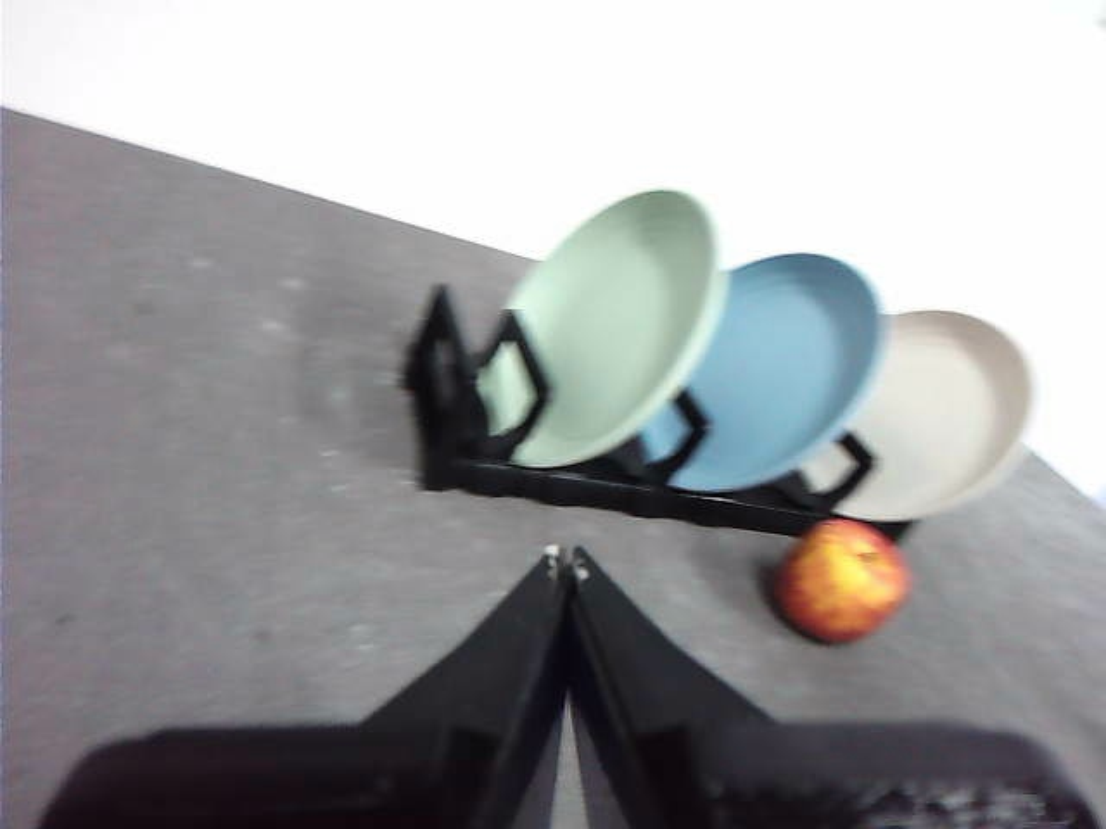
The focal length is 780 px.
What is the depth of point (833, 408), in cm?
50.0
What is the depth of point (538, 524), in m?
0.475
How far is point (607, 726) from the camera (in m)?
0.088
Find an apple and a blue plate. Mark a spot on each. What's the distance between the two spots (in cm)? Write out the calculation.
Apple: pixel (842, 579), depth ≈ 46.5 cm
Blue plate: pixel (781, 379), depth ≈ 55.0 cm
Difference across the image ≈ 12.3 cm
Depth difference = 55.0 − 46.5 = 8.5 cm
Distance = √(difference across the image² + depth difference²) = √(12.3² + 8.5²) = 15.0 cm
